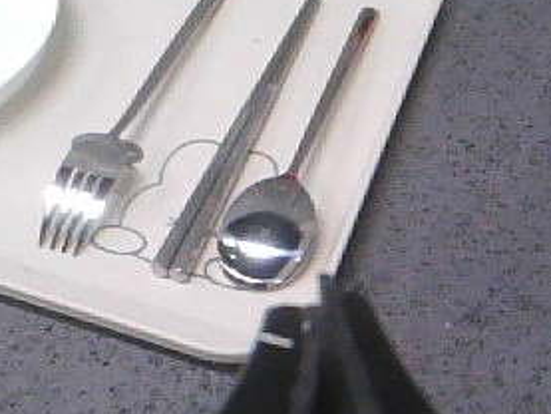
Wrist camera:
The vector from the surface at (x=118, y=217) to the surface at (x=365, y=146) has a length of 11.1 cm.
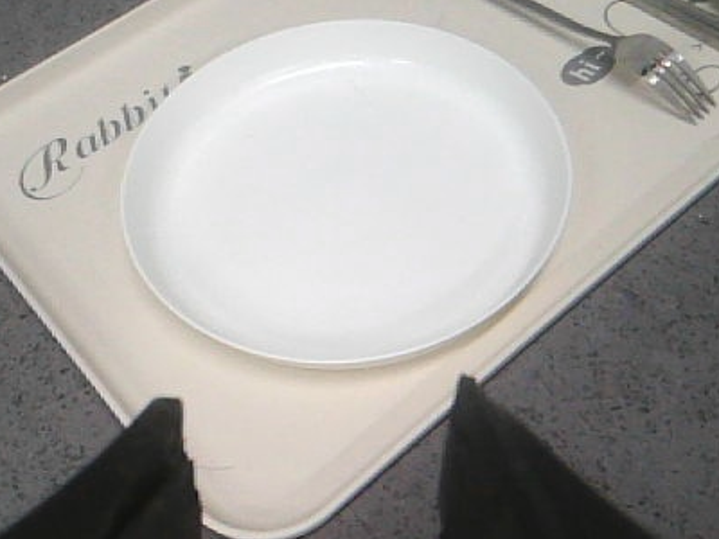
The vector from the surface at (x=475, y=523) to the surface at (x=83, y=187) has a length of 31.9 cm.
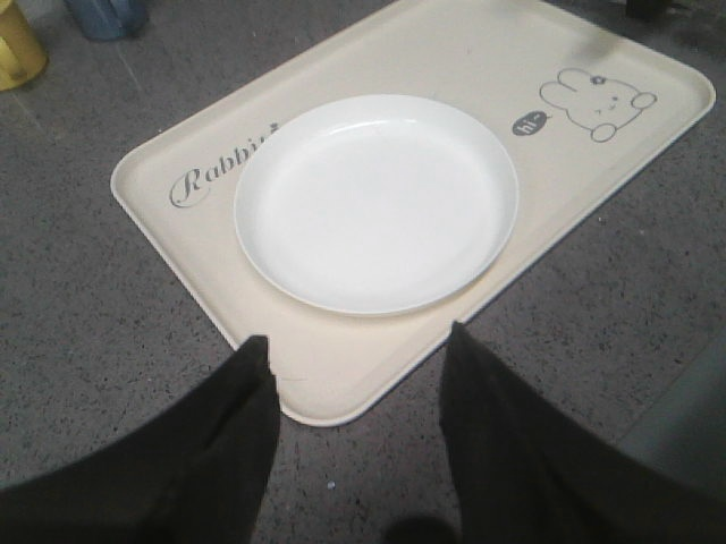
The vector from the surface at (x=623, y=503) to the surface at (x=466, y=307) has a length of 26.1 cm.
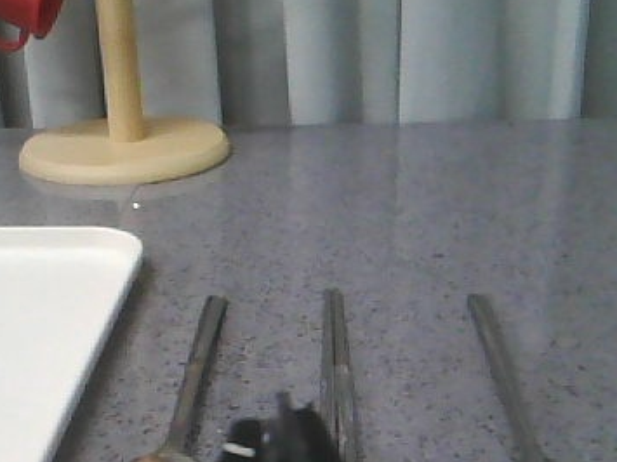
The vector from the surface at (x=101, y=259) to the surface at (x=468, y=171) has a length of 26.2 cm.
